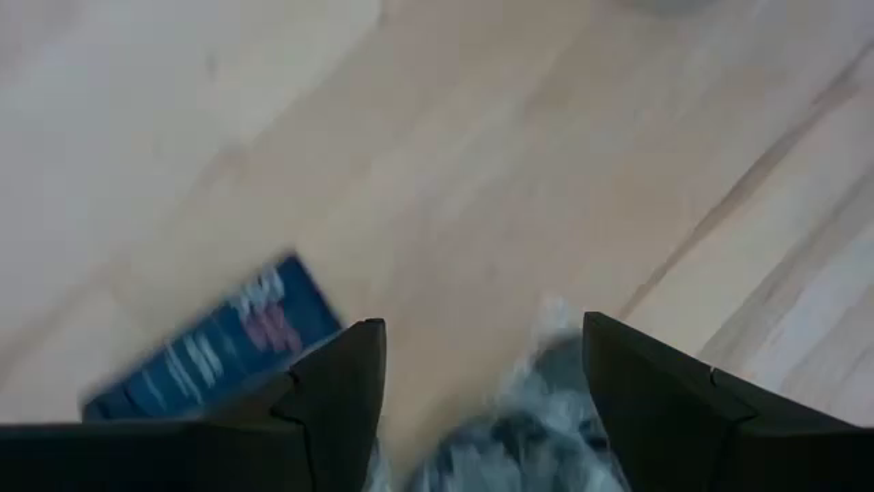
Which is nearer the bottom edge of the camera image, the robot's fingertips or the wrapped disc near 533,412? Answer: the wrapped disc near 533,412
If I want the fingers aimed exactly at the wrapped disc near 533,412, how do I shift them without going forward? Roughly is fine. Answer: 3 centimeters right, 9 centimeters down
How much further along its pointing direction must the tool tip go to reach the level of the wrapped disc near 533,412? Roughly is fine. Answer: approx. 8 centimeters
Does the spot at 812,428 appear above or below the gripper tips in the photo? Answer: below
